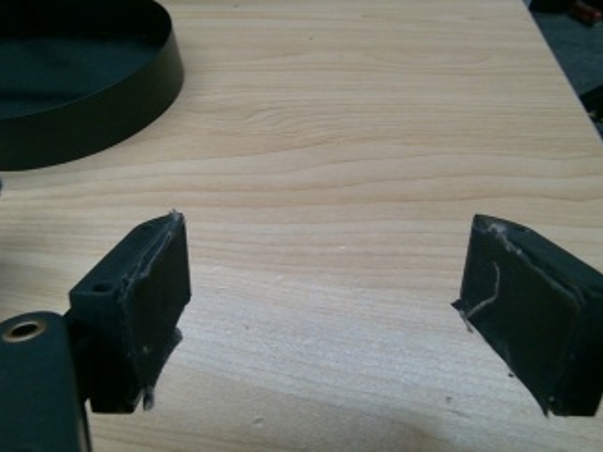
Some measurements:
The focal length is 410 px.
[INFO] Euclidean distance the spot at column 68, row 345 to the spot at column 334, row 309 (mm): 98
[INFO] farther from lens, the spot at column 509, row 426 or the spot at column 108, row 100: spot at column 108, row 100
[INFO] viewer distance to the spot at column 68, row 345 (mm): 59
[INFO] the spot at column 134, row 64 camera range (mm): 270
[INFO] the spot at column 211, row 272 distance from lens (mm): 158
